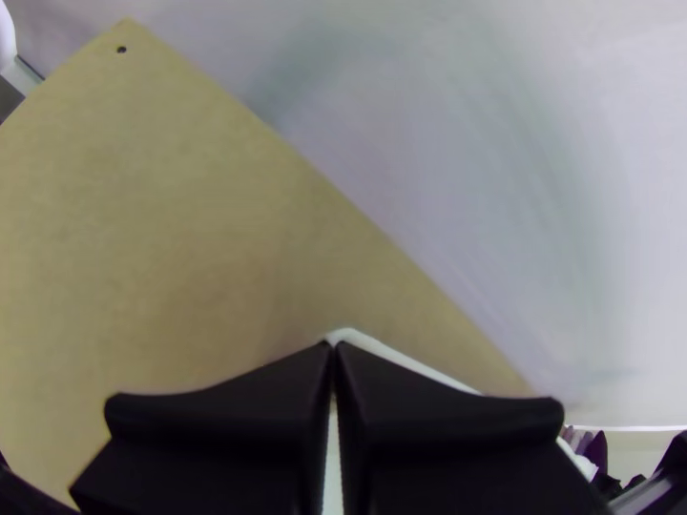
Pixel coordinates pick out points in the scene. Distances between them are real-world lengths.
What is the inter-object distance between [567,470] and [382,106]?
11.08 inches

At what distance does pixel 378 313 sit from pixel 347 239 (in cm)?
6.1

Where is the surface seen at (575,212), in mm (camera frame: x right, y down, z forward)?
(227, -45, 261)

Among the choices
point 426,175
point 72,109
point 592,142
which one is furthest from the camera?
point 426,175

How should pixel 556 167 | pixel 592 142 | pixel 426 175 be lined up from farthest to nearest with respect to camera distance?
pixel 426 175
pixel 556 167
pixel 592 142

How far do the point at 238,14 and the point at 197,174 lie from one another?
0.160 m

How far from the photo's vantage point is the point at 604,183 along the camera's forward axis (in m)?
0.219

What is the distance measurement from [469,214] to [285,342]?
0.235 m

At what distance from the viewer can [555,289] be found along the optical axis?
1.201 ft

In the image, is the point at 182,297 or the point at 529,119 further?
the point at 529,119

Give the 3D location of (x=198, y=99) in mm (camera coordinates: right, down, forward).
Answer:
(-94, -104, 183)

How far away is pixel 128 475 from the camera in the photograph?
3.0 centimetres

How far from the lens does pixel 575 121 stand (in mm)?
192

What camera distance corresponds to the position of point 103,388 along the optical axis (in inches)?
5.09

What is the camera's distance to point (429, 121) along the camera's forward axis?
0.258 metres

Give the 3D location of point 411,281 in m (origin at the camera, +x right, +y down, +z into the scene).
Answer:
(0.058, 0.021, 0.276)

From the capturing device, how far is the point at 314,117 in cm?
30.1

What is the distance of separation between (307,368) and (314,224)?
0.517 ft

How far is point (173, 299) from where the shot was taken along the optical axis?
0.162 metres

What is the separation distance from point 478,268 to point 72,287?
16.29 inches

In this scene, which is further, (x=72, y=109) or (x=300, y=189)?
(x=300, y=189)

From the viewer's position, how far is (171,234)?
0.166m

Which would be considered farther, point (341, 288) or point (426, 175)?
point (426, 175)
